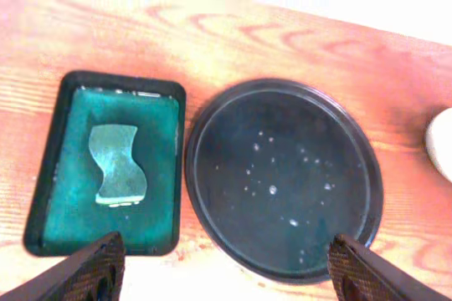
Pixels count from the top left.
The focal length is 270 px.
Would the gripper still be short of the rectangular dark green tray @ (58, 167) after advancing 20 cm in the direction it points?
yes
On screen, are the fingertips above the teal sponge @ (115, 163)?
no
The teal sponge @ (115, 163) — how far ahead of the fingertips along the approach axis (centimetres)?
26.8 cm
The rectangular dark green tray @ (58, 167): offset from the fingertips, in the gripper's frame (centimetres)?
24.5 cm to the left / 12.1 cm down / 26.7 cm forward
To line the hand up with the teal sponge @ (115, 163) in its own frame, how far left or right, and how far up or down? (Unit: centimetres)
15.9 cm to the left / 11.4 cm down
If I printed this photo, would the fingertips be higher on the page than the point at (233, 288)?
yes
